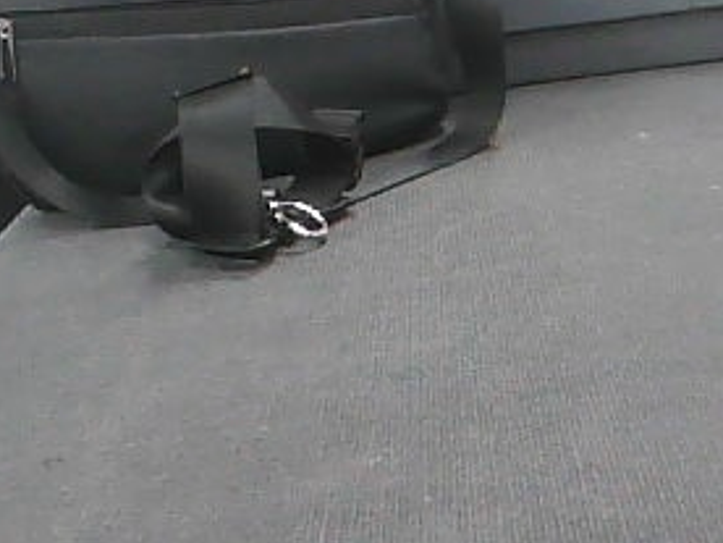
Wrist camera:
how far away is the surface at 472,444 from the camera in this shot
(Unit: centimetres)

45 centimetres

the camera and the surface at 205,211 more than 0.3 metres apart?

yes

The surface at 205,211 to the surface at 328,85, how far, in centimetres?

17 centimetres

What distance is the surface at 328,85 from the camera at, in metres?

0.79 metres

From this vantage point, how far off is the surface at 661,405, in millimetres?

457 millimetres

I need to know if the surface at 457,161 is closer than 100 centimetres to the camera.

yes

